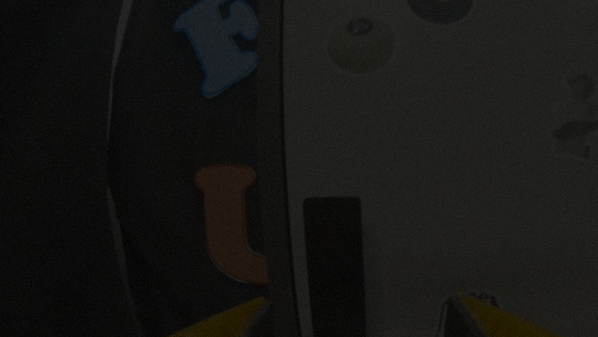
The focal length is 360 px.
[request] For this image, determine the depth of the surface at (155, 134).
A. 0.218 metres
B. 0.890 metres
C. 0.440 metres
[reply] B.
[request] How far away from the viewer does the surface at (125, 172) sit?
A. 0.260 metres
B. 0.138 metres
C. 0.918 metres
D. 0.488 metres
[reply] C.
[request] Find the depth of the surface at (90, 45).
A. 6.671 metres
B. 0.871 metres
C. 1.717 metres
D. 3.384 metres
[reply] B.
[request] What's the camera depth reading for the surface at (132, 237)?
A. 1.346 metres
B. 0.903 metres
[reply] B.
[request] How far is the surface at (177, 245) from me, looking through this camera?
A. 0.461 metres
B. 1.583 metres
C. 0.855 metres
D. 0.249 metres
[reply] C.
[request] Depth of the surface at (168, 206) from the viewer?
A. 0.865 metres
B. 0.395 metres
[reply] A.
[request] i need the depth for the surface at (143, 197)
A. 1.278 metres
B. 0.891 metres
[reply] B.
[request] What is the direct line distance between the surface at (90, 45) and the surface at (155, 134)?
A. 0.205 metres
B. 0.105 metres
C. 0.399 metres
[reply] C.
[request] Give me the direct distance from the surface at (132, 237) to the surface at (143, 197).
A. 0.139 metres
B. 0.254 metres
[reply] A.
